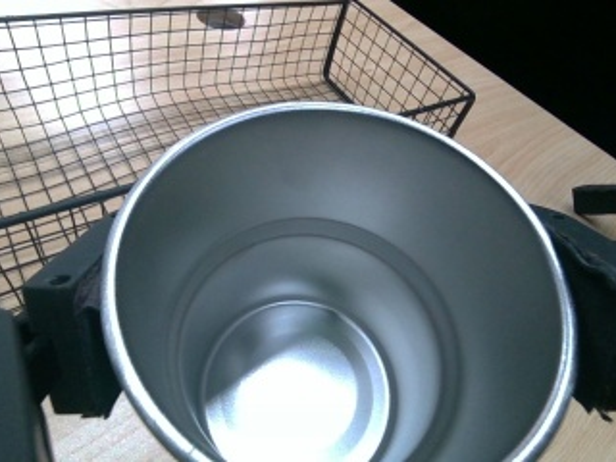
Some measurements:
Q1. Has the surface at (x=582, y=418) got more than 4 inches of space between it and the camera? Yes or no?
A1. yes

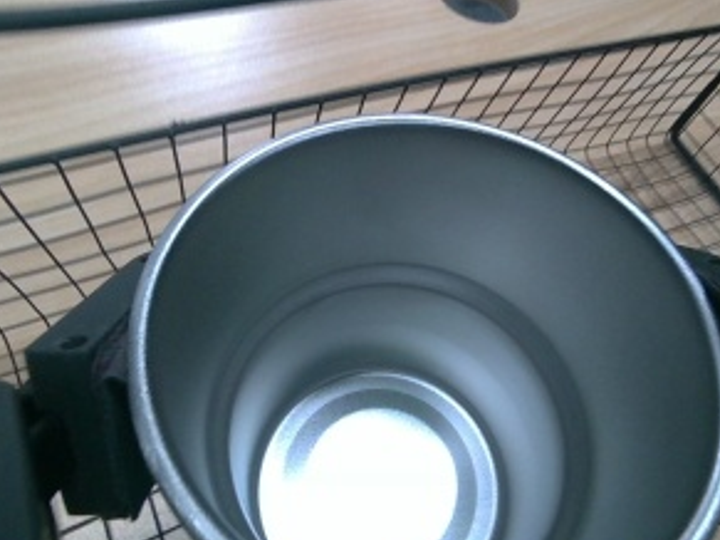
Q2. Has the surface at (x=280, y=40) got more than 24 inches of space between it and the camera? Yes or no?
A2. no

